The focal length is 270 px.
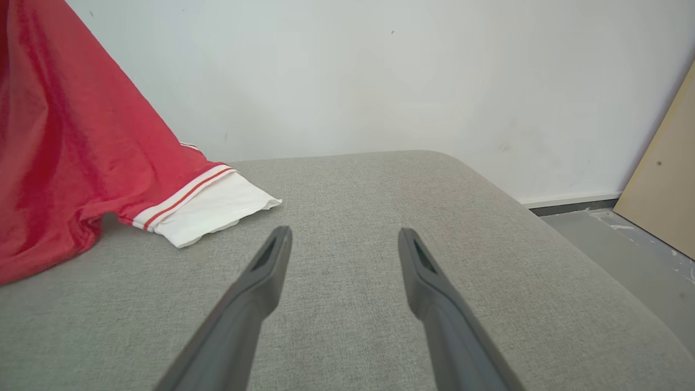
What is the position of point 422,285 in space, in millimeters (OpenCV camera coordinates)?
(23, 28, 84)

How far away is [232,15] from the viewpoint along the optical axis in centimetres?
50.3

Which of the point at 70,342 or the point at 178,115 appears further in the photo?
the point at 178,115

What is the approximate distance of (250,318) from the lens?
0.227 feet

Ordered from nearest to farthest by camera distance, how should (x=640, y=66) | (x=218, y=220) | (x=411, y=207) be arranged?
(x=218, y=220) → (x=411, y=207) → (x=640, y=66)

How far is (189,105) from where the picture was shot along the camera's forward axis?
1.867ft

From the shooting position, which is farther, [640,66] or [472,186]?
[640,66]

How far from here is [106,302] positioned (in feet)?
0.666

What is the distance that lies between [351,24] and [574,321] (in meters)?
0.583

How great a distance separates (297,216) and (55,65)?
0.827 ft

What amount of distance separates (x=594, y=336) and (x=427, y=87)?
0.566m

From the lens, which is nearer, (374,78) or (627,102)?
(374,78)

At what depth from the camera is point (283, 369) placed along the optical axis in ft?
0.583

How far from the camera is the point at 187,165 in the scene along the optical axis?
0.322 m

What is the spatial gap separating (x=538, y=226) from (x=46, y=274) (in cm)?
50.6

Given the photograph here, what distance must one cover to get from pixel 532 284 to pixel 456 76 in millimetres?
542

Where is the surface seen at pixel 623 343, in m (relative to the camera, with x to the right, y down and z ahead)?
(0.216, 0.116, 0.203)

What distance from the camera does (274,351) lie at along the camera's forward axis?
185 millimetres

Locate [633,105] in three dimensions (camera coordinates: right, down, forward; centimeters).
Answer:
(84.4, -26.5, 77.2)

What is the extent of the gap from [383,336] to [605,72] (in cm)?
93.6

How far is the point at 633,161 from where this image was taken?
0.893m

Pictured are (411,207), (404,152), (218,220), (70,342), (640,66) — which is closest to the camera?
(70,342)

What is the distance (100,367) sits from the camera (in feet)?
0.552
